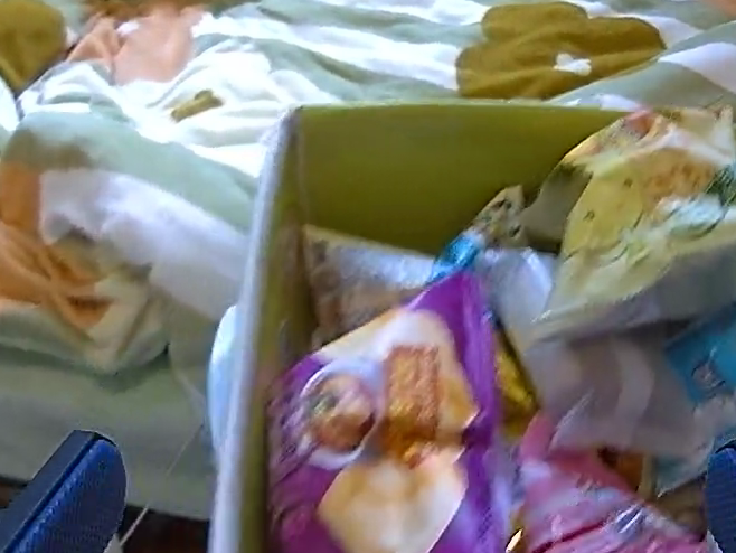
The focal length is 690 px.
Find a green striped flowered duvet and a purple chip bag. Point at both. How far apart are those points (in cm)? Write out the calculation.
Green striped flowered duvet: at (26, 150), depth: about 56.1 cm
Purple chip bag: at (393, 484), depth: about 20.7 cm
Difference in the image plane: about 38.8 cm
Depth difference = 56.1 - 20.7 = 35.4 cm
Straight-line distance = sqrt(difference in the image plane^2 + depth difference^2) = sqrt(38.8^2 + 35.4^2) = 52.5 cm
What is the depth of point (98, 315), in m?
0.550
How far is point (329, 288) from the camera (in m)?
0.314
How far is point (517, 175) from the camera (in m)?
0.343
